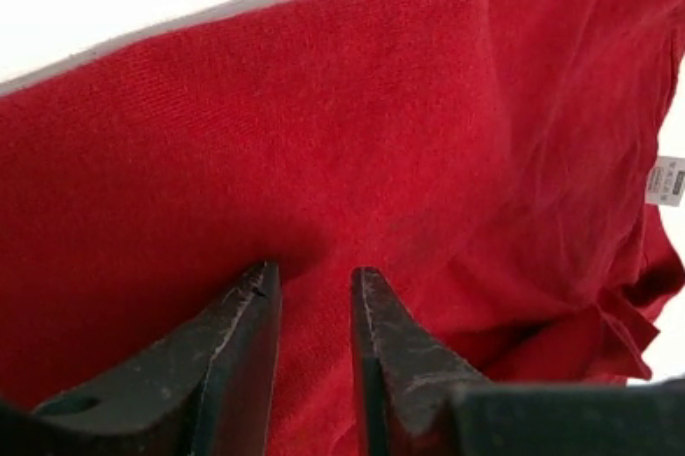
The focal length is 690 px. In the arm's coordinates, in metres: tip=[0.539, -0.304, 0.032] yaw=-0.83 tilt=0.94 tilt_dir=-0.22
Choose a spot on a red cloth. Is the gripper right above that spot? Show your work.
Red cloth: at (444, 127)
Going straight down, the gripper lands at: (295, 273)
Gap right in the image ≈ 0.048 m
Gap up in the image ≈ 0.024 m
Image right, in the arm's axes = (cos(yaw), sin(yaw)) = (cos(-0.83), sin(-0.83)) = (0.675, -0.738)
Image up, in the arm's axes = (-sin(yaw), cos(yaw)) = (0.738, 0.675)
Move = gap right × image right + gap up × image up = 0.048 × (0.675, -0.738) + 0.024 × (0.738, 0.675) = (0.050, -0.019) m
Target = tip + move = (0.539, -0.304) + (0.050, -0.019) = (0.589, -0.323) m
Length of the move = √(0.050² + (-0.019)²) = 0.053 m
Lined up (within 0.02 m)? 0.053 ≥ 0.02, so no
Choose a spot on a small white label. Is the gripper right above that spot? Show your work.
Small white label: at (666, 188)
Going straight down, the gripper lands at: (295, 273)
Gap right in the image ≈ 0.272 m
Gap up in the image ≈ -0.060 m (measured in the arm's xy plane; from this camera angle, the point appears above the landing spot)
Image right, in the arm's axes = (cos(yaw), sin(yaw)) = (cos(-0.83), sin(-0.83)) = (0.675, -0.738)
Image up, in the arm's axes = (-sin(yaw), cos(yaw)) = (0.738, 0.675)
Move = gap right × image right + gap up × image up = 0.272 × (0.675, -0.738) + (-0.060) × (0.738, 0.675) = (0.139, -0.241) m
Target = tip + move = (0.539, -0.304) + (0.139, -0.241) = (0.678, -0.545) m
Length of the move = √(0.139² + (-0.241)²) = 0.278 m
Lined up (within 0.02 m)? 0.278 ≥ 0.02, so no
